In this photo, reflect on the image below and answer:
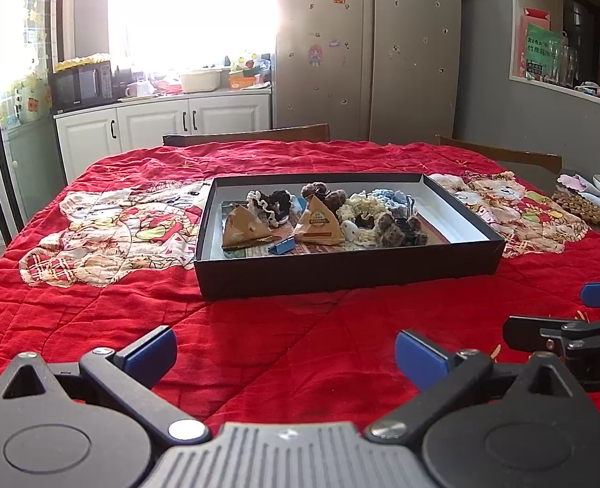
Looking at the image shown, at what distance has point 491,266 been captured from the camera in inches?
13.31

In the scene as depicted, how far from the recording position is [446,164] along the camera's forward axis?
0.672 m

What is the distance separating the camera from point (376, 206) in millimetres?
397

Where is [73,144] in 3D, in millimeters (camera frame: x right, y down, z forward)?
(-1401, -619, 1749)

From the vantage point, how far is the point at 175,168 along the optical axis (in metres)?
0.611

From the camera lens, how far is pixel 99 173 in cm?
61.0

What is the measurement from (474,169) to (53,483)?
78.8cm

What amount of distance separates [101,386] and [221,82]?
2054mm

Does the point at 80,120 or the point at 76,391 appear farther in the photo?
the point at 80,120

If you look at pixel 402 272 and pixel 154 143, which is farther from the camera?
pixel 154 143

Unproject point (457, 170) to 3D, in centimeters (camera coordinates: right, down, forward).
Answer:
(32.5, -15.2, 65.1)

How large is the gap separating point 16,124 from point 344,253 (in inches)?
84.33

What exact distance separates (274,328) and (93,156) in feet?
6.777

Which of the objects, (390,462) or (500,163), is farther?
(500,163)

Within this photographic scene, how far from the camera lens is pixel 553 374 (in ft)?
0.240

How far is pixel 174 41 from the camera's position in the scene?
1.949m

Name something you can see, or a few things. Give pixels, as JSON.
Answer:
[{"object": "small blue binder clip", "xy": [283, 246]}]

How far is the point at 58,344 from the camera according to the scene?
23.8cm
